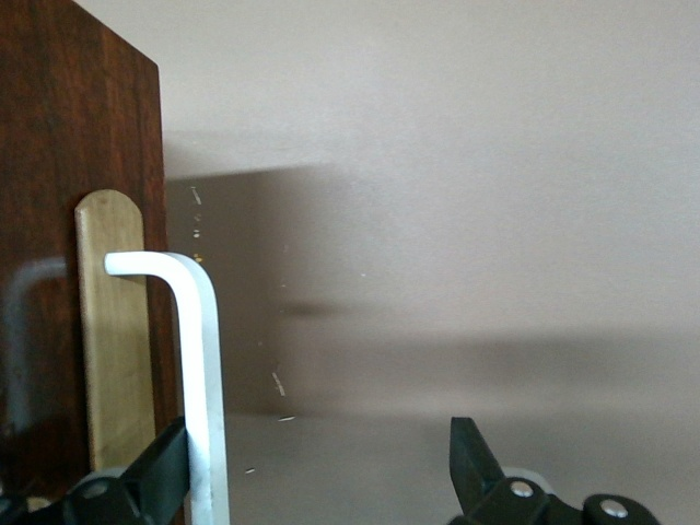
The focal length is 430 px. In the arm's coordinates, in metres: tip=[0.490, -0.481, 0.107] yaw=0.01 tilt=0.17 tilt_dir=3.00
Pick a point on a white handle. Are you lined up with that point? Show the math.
White handle: pixel (188, 279)
Going straight down, the gripper lands at: (368, 350)
Offset right in the picture: about -0.037 m
Offset up in the picture: about 0.060 m
Picture right, in the arm's axes = (cos(yaw), sin(yaw)) = (cos(0.01), sin(0.01)) = (1.000, 0.010)
Picture up, in the arm's axes = (-sin(yaw), cos(yaw)) = (-0.010, 1.000)
Move = offset right * picture right + offset up * picture up = -0.037 * (1.000, 0.010) + 0.060 * (-0.010, 1.000) = (-0.038, 0.060) m
New position = tip + move = (0.490, -0.481) + (-0.038, 0.060) = (0.452, -0.421) m
Length of the move = sqrt((-0.038)^2 + 0.060^2) = 0.071 m
Lined up (within 0.02 m)? 0.071 >= 0.02, so no
